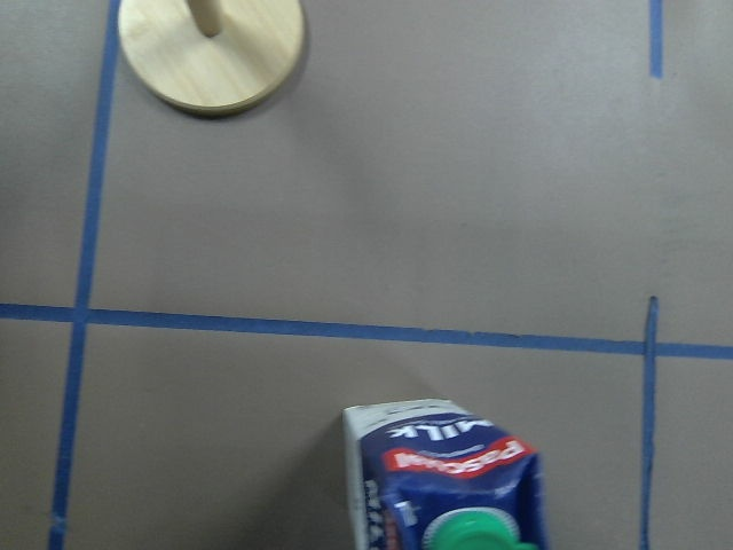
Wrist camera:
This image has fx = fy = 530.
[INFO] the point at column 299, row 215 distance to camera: 377 millimeters
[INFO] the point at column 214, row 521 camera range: 355 millimeters
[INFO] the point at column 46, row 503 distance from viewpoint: 347 millimeters
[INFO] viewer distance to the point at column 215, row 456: 359 millimeters
